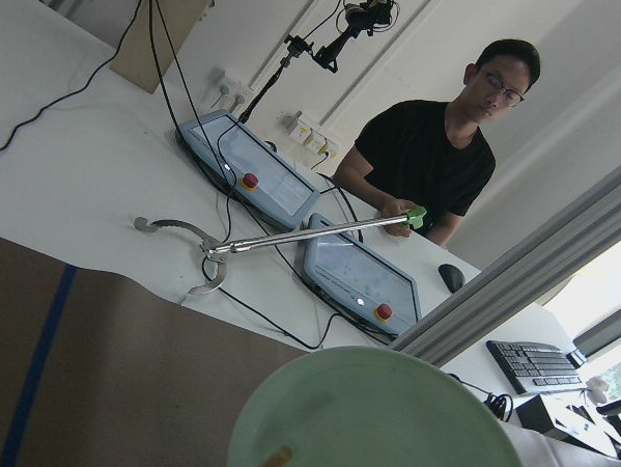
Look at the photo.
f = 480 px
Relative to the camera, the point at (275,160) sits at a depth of 1109 mm.
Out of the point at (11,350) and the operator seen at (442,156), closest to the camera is the point at (11,350).
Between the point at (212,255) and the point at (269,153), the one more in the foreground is the point at (212,255).
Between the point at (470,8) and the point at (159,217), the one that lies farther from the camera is the point at (470,8).
